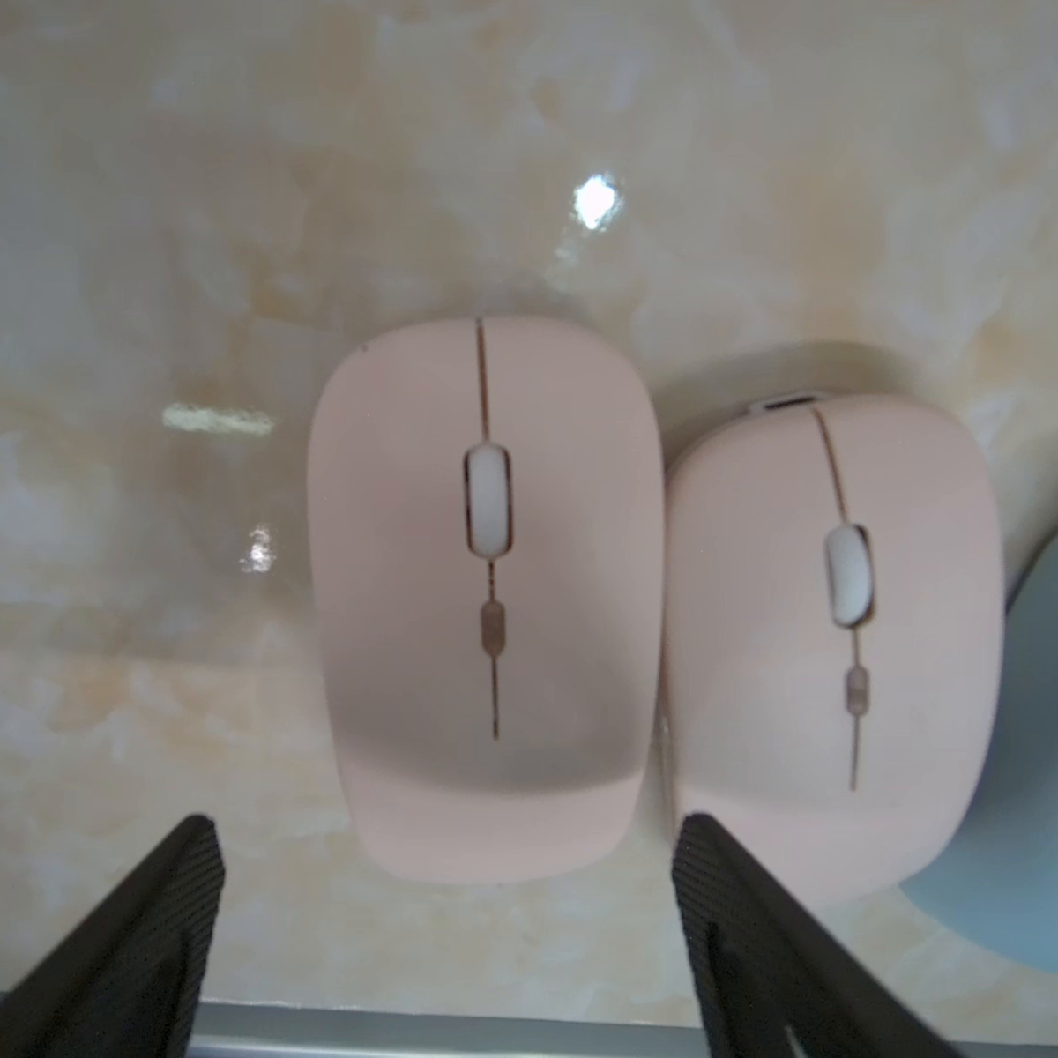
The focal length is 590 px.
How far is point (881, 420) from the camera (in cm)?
9.3
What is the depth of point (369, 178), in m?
0.091
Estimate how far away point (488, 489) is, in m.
0.086
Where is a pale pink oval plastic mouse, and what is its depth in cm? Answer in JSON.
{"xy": [491, 718], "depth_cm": 9.7}
